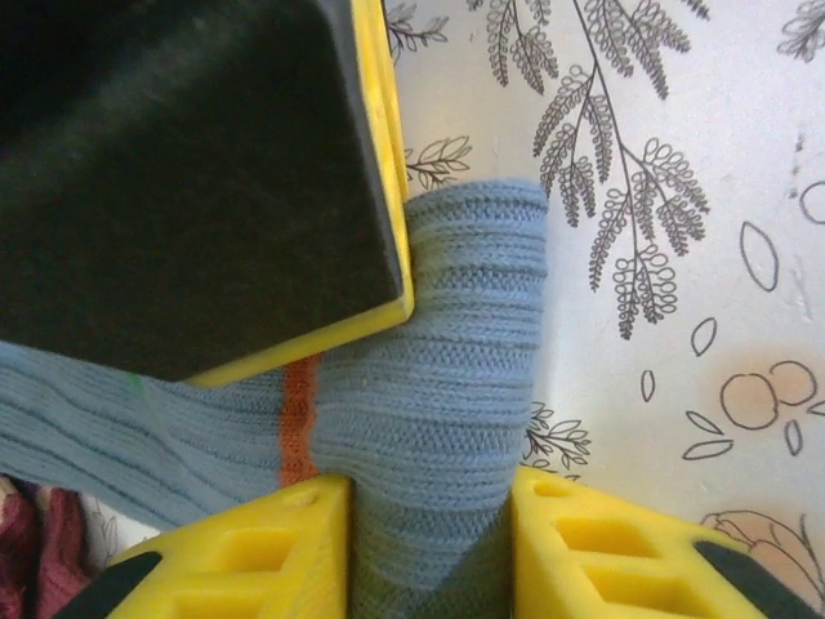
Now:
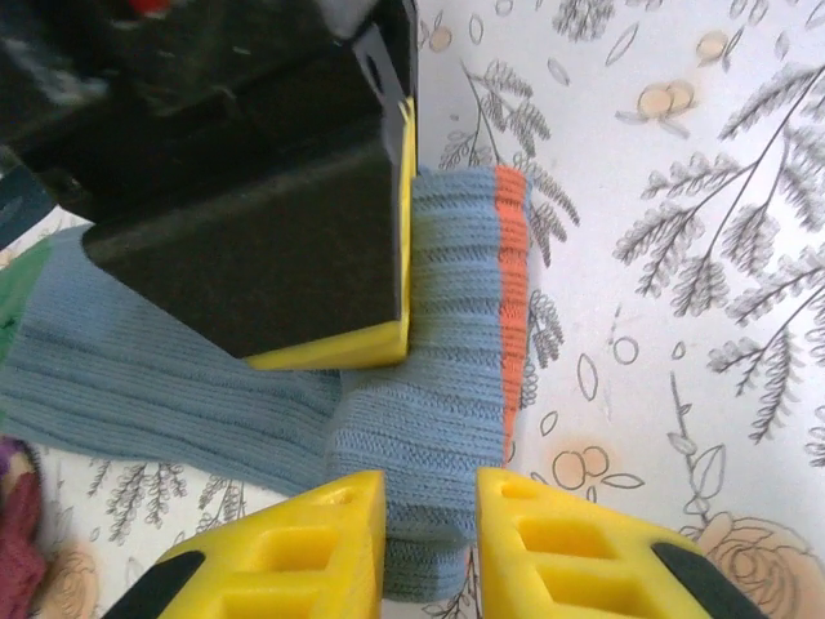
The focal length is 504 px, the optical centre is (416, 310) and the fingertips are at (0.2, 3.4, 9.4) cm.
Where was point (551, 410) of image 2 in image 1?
[704, 317]
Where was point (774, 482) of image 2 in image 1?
out of view
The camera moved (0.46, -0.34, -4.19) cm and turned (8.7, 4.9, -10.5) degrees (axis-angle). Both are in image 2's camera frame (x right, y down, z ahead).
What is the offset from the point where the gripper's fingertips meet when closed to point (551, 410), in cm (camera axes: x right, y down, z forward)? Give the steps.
Match in image 1: (704, 317)
Lens distortion: small
With the camera's turn undone = (704, 317) rotated by (-8.7, -4.9, 10.5) degrees = (642, 440)
Disparity in x = 642 - 551 = 91 px
Pixels from centre = 642 - 416 = 226 px
Depth = (focal length · move right - pixels from centre · move ahead) / disparity = (504 · 0.46 - 226 · (-4.19)) / 91 = (231.84 - (-946.94)) / 91 = 1178.78 / 91 = 13.0 cm
Right of the camera = (x - centre x) · depth / focal length = (551 - 416) · 13.0 / 504 = 3.5 cm
Down from the camera = (y - centre y) · depth / focal length = (410 - 310) · 13.0 / 504 = 2.6 cm
Offset = (right, down, depth) - fingertips = (3.5, 2.6, 13.0) - (0.2, 3.4, 9.4) = (3.3, -0.8, 3.6) cm
If I closed now, would that point be between the fingertips? no
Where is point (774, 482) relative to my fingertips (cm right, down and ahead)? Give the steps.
Match in image 1: out of view, so can't triangulate
Depth ≈ 10.6 cm
Right of the camera = (x - centre x) · depth / focal length = (774 - 416) · 10.6 / 504 = 7.5 cm
Down from the camera = (y - centre y) · depth / focal length = (482 - 310) · 10.6 / 504 = 3.6 cm
Offset = (right, down, depth) - fingertips = (7.5, 3.6, 10.6) - (0.2, 3.4, 9.4) = (7.3, 0.2, 1.2) cm
If I closed now, would that point be between the fingertips? no
